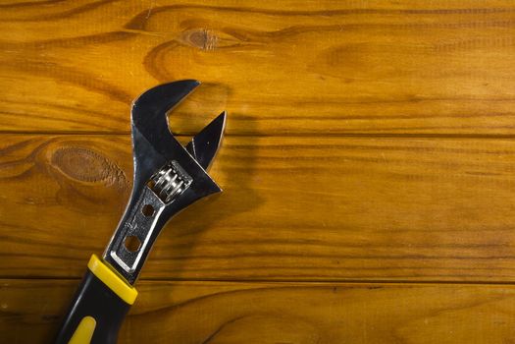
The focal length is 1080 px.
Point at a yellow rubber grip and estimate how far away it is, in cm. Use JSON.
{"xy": [112, 280], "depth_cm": 59.9}
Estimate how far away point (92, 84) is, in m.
0.63
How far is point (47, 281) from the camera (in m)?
0.63
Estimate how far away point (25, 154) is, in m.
0.63
